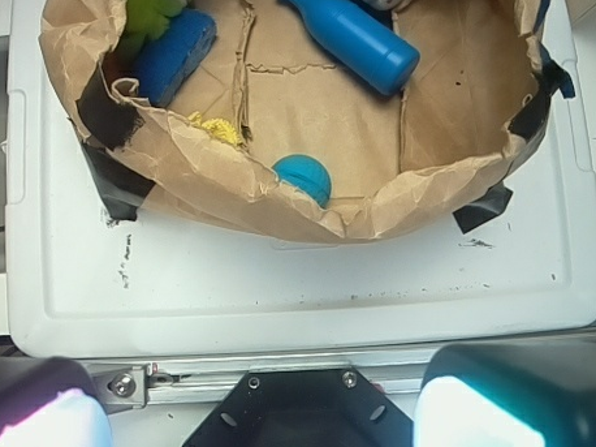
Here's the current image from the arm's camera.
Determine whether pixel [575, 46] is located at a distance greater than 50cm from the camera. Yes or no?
no
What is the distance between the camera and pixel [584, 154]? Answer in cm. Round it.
31cm
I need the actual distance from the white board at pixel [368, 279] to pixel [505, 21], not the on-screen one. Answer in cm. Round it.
19cm
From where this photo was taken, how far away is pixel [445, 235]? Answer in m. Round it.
0.29m
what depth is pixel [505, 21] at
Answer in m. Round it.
0.29m
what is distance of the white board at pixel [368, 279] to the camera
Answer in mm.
284mm
